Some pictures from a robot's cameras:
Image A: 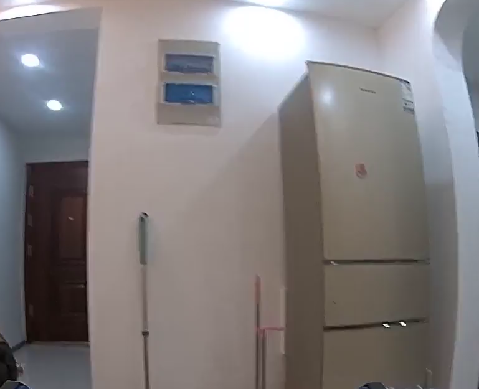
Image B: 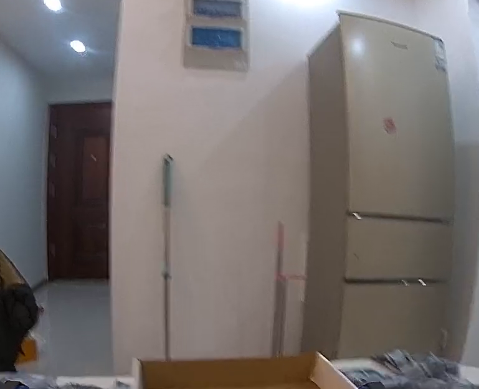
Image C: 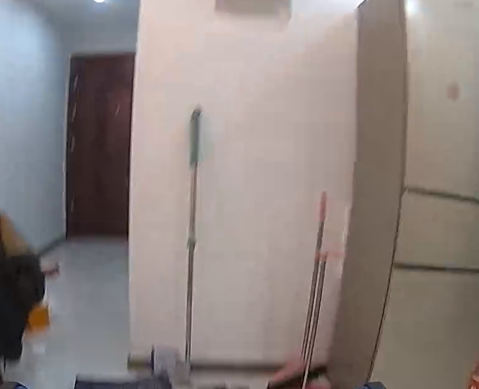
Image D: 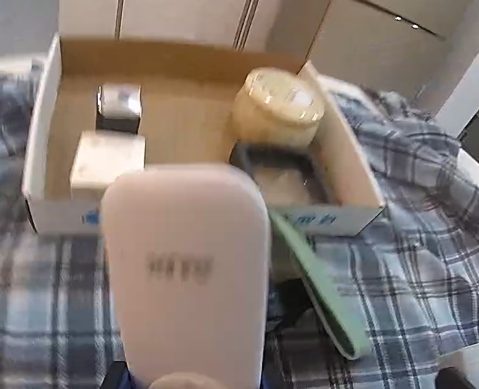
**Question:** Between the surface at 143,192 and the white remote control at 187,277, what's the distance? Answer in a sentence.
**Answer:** The straight-line distance between the surface at 143,192 and the white remote control at 187,277 is 0.02 m.

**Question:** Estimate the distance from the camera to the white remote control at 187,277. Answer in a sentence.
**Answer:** The white remote control at 187,277 sits 0.09 m from the camera.

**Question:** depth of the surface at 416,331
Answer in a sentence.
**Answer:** The distance between the camera and the surface at 416,331 comes out to 0.25 m.

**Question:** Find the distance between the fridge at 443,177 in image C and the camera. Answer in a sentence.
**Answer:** The fridge at 443,177 in image C appears at a camera distance of 1.17 m.

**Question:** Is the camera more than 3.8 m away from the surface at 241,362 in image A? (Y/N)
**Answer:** N.

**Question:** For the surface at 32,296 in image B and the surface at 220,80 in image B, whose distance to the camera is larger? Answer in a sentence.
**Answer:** Between the surface at 32,296 in image B and the surface at 220,80 in image B, the one lying at greater depth is the surface at 220,80 in image B.

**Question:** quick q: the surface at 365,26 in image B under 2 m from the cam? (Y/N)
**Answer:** Y.

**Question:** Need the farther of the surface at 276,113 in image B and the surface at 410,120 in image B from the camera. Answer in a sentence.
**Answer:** Comparing how far the surface at 276,113 in image B and the surface at 410,120 in image B are from the camera, the farther is the surface at 276,113 in image B.

